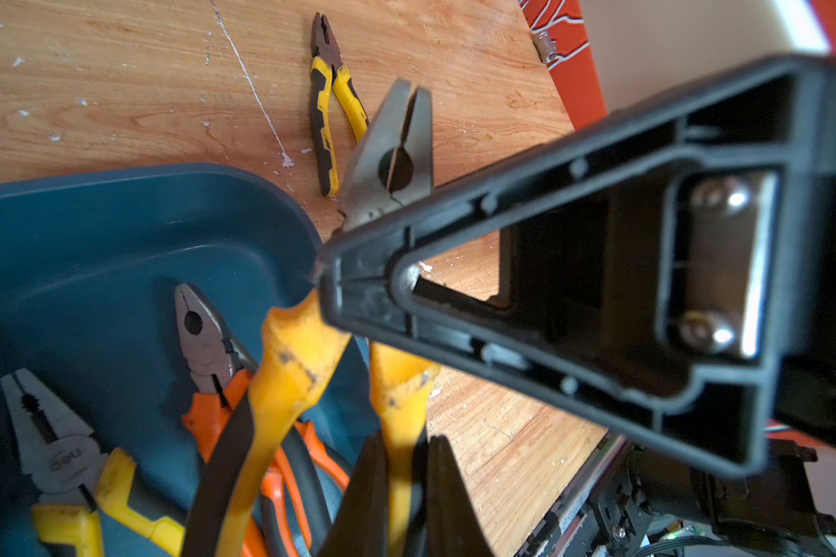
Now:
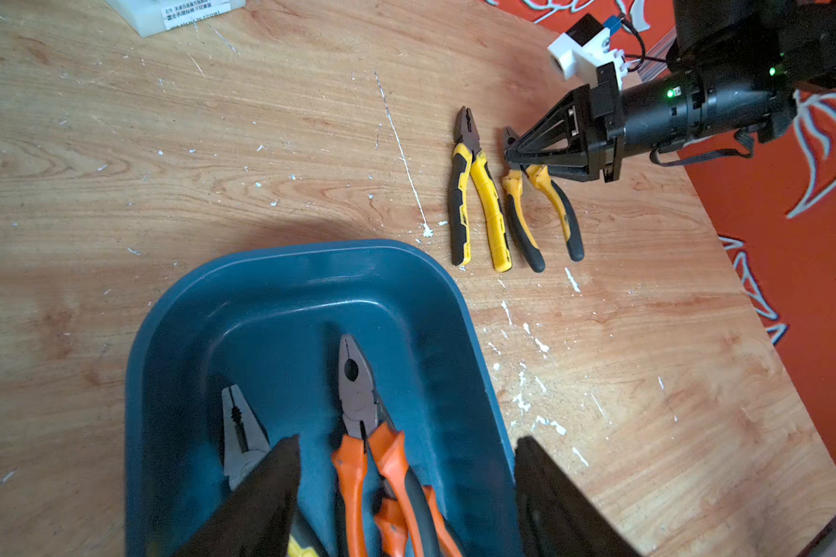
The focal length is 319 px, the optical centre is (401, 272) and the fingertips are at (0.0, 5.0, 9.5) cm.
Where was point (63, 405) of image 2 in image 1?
out of view
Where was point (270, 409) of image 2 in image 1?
[92, 386]
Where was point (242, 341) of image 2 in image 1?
[32, 315]
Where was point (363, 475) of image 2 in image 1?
[222, 429]
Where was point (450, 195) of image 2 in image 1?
[311, 118]
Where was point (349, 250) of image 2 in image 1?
[151, 179]
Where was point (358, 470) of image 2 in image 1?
[215, 426]
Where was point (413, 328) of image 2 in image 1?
[275, 267]
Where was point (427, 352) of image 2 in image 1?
[294, 290]
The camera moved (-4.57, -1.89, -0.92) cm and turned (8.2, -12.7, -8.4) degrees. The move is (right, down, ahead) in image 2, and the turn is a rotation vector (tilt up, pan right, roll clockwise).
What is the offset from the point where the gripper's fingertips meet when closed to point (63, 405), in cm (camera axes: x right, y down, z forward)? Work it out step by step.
Same point in image 1: out of view, so can't triangulate
Depth ≈ 15.9 cm
Right of the camera ≈ -16.9 cm
Down from the camera ≈ 6.3 cm
From the fingertips = (right, down, depth) − fingertips = (-16.9, 6.3, 15.9) − (0.0, 5.0, 9.5) = (-16.9, 1.3, 6.4) cm
Between the fingers? no
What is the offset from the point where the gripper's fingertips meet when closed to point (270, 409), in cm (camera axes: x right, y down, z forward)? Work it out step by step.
Same point in image 1: (92, 386)
Lens distortion: small
With the camera's turn undone = (92, 386) rotated by (-8.2, 12.7, 8.4) degrees = (182, 379)
Shift in x = 182 − 270 = -88 px
Pixels from centre = 182 − 401 = -219 px
Depth = (focal length × move right − pixels from centre × move ahead) / shift = (319 × (-4.57) − (-219) × (-0.92)) / (-88) = (-1457.83 − 201.48) / (-88) = -1659.31 / (-88) = 18.9 cm
Right of the camera ≈ -7.8 cm
Down from the camera ≈ 7.6 cm
From the fingertips = (right, down, depth) − fingertips = (-7.8, 7.6, 18.9) − (0.0, 5.0, 9.5) = (-7.8, 2.6, 9.4) cm
Between the fingers? no
